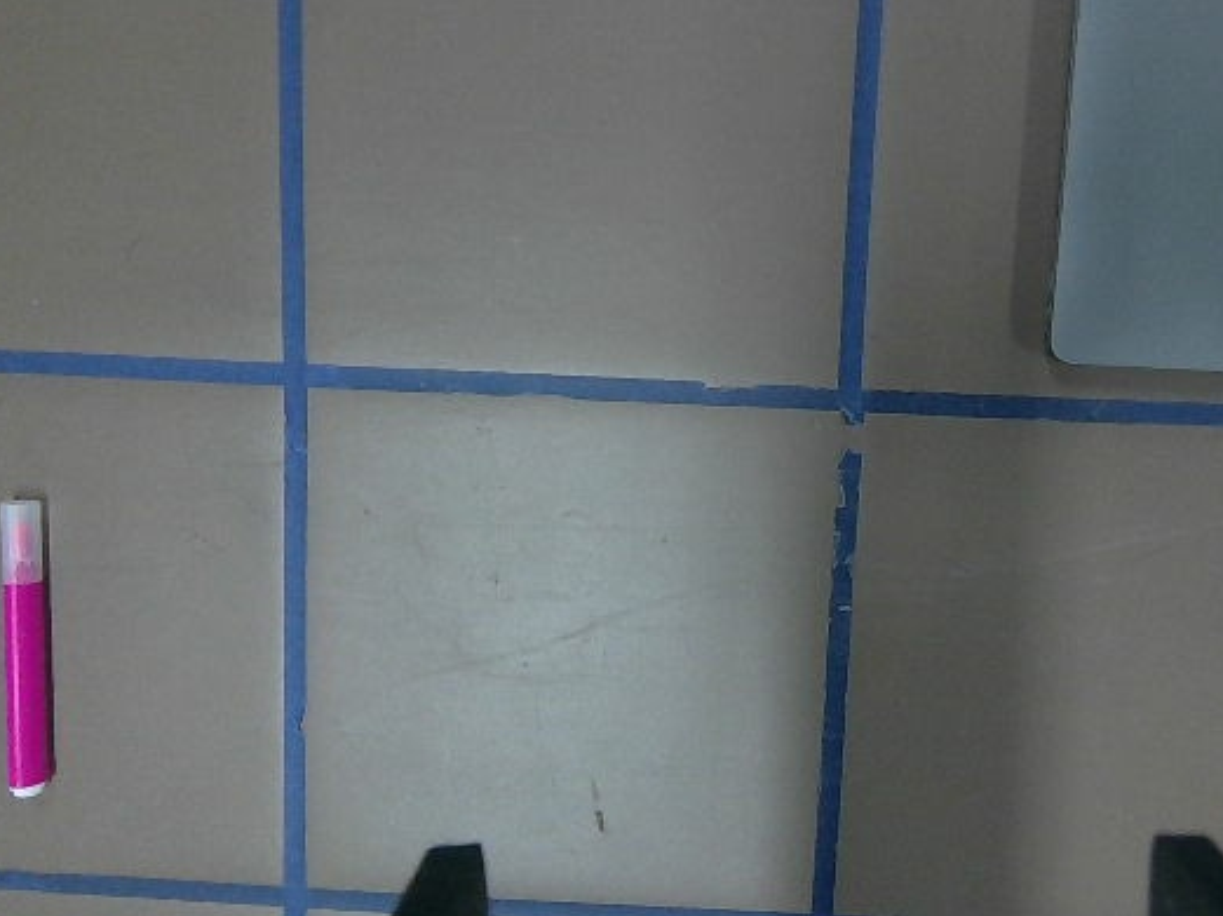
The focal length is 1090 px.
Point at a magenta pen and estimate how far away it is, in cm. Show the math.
Position in the image: (24, 583)
Edge pixels: (22, 501), (31, 794)
Size in the image = √((31 − 22)² + (794 − 501)²) = 293 px
Actual size ≈ 13.2 cm
Depth = focal length × actual size ÷ size in the image = 1090 × 13.2 ÷ 293 = 49.1 cm
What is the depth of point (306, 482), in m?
0.477
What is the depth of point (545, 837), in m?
0.495
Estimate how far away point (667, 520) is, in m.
0.476
